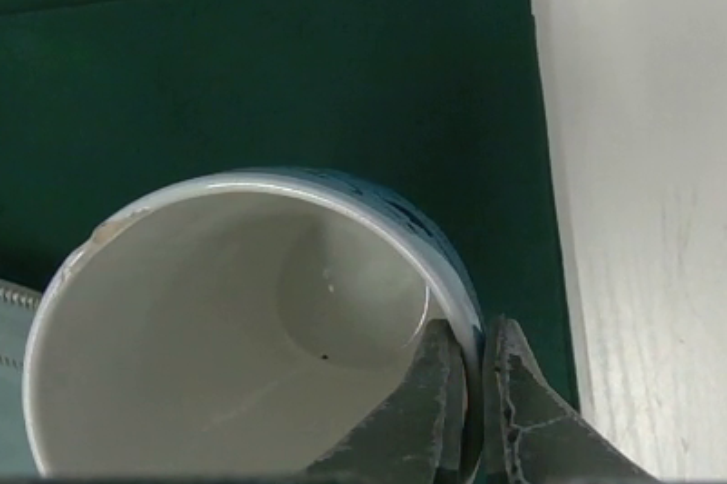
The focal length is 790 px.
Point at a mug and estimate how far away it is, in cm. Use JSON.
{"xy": [240, 305], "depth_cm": 18.9}
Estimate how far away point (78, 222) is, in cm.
27.2
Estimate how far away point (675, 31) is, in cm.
26.9
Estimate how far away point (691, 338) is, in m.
0.281
